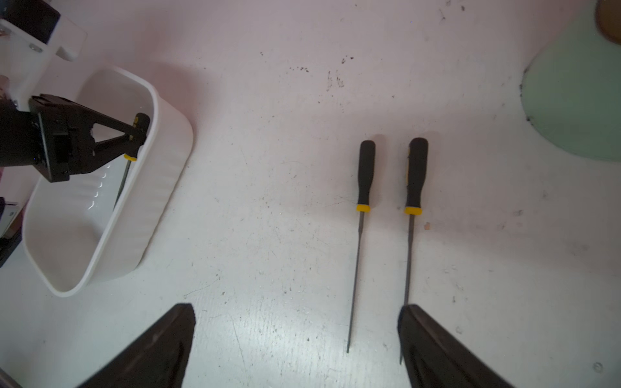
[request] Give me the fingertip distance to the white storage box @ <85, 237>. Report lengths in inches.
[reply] approx. 15.7 in
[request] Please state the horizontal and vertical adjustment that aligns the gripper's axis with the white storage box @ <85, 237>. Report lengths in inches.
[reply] left: 12.9 in / down: 4.5 in
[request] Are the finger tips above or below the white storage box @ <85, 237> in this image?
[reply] below
